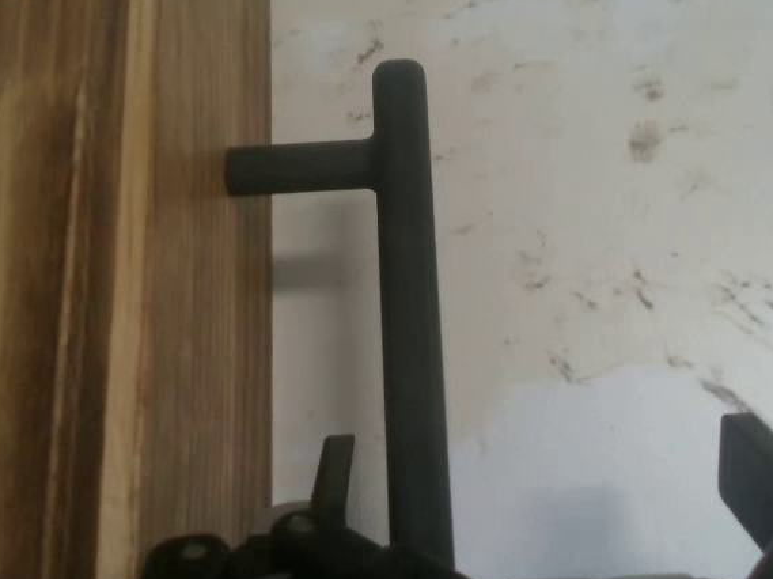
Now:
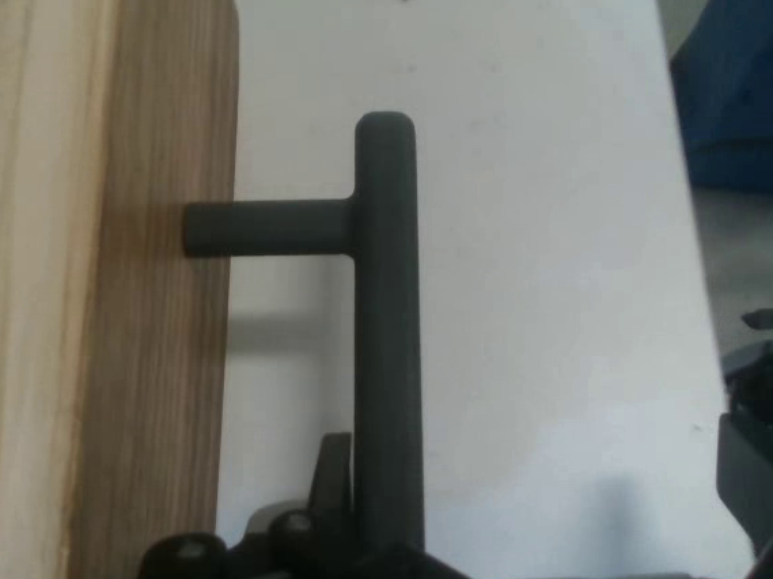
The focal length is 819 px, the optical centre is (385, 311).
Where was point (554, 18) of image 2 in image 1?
out of view
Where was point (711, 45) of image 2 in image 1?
out of view
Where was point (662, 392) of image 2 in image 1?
out of view
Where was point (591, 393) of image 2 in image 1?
out of view
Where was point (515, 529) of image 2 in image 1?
out of view
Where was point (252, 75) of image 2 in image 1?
out of view
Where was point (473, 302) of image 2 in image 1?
out of view
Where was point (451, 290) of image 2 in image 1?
out of view
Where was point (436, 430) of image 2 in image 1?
out of view
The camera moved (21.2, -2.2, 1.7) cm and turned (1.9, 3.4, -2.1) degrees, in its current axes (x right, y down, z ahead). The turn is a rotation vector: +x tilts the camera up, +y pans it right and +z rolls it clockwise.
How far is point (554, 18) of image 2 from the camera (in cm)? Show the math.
Same point in image 1: out of view, so can't triangulate
Depth ≈ 29.2 cm
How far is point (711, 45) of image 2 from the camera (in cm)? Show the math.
Same point in image 1: out of view, so can't triangulate
Depth ≈ 75.8 cm
